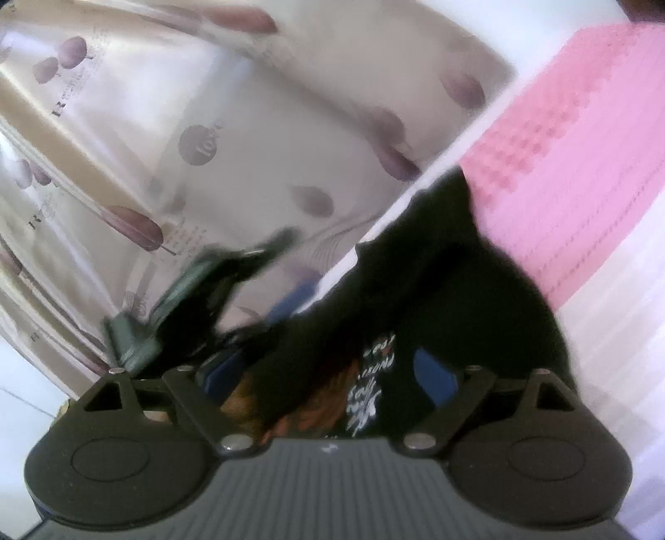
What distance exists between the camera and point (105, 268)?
24.76 inches

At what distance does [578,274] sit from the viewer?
0.413 ft

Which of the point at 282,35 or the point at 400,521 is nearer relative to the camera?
the point at 400,521

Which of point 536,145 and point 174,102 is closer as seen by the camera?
point 536,145

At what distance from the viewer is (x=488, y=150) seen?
0.947ft

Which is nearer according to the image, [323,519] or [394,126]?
[323,519]

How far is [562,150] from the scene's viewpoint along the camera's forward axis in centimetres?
17.8

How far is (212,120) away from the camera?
432 mm

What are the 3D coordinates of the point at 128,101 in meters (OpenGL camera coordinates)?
(-0.361, 0.311, -0.409)

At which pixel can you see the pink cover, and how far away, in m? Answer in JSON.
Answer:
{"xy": [573, 166], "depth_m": 0.160}

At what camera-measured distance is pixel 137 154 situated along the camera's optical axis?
465 mm

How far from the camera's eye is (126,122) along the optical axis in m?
0.431

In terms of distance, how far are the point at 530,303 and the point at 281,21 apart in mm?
437

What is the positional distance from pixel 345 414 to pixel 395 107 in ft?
1.229

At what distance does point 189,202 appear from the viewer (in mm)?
515

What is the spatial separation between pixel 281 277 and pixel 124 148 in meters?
0.407

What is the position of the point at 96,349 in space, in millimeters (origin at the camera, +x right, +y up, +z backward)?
(-683, -228, -703)

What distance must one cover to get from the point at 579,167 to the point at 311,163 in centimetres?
38.3
